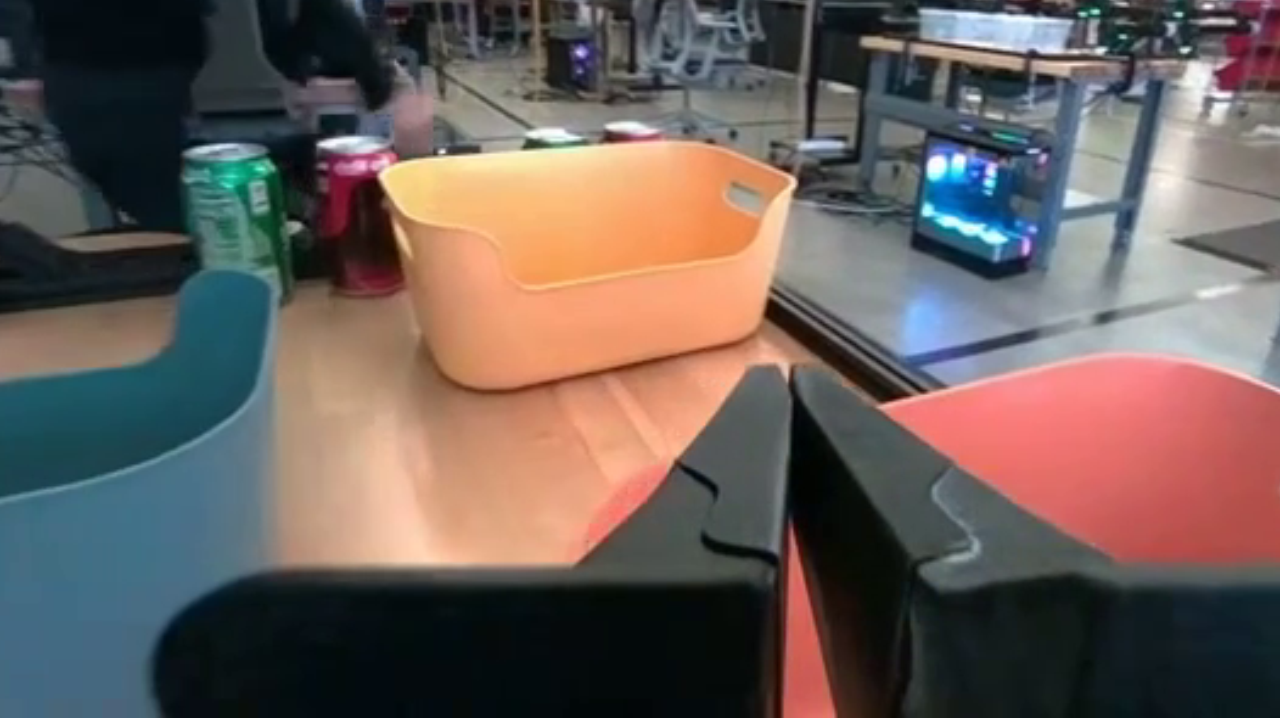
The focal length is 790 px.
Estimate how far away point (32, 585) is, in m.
0.22
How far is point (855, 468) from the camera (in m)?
0.07
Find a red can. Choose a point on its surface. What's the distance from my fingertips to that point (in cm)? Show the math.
Where the fingertips would meet: pixel (780, 410), depth ≈ 10.9 cm
Red can: pixel (351, 156), depth ≈ 62.8 cm
Forward = object depth − fingertip depth = 62.8 − 10.9 = 51.9 cm
Right of the fingertips ≈ -29.2 cm
Down from the fingertips ≈ -11.4 cm
Distance = √(forward² + right² + down²) = √(51.9² + (-29.2)² + (-11.4)²) = 60.6 cm
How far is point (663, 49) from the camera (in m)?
5.25
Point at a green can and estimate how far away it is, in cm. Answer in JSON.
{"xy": [232, 186], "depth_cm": 59.8}
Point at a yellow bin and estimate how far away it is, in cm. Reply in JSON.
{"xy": [590, 254], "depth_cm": 65.7}
